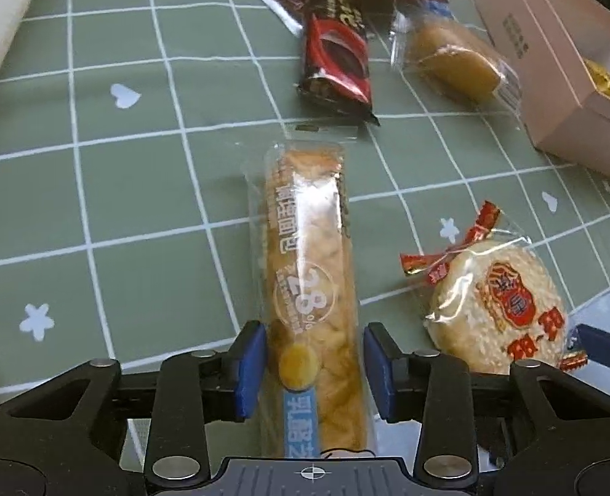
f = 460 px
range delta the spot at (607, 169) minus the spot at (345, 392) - 19.1 cm
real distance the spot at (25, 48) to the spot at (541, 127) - 33.2 cm
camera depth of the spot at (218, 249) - 18.6 cm
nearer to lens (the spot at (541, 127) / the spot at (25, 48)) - the spot at (25, 48)
